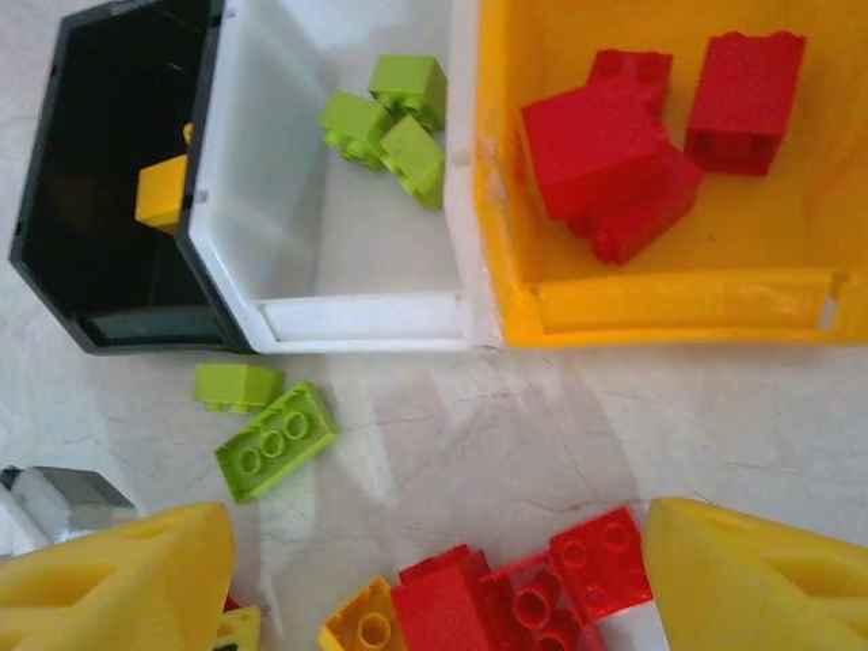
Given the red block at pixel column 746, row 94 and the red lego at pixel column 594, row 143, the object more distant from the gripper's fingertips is the red block.
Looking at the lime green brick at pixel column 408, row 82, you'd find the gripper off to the right in this shot.
